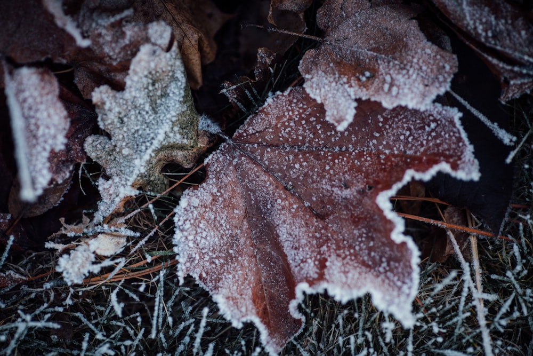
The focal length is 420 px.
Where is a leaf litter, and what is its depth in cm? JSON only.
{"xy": [145, 125], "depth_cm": 14.5}
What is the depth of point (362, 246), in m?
0.137
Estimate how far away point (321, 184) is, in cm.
14.4
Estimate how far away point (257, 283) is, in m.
0.150
